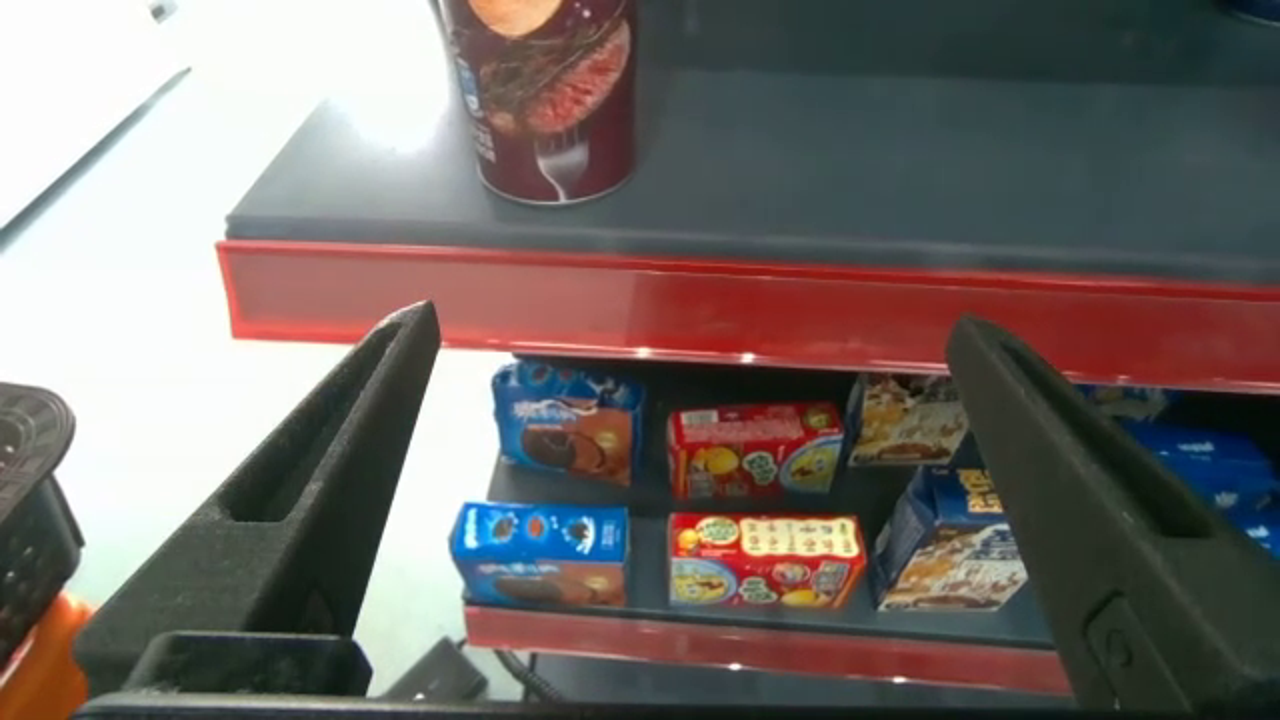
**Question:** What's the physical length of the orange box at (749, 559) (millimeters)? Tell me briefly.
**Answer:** Best guess, 145 millimeters.

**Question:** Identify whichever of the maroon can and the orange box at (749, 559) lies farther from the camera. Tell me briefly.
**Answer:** the orange box

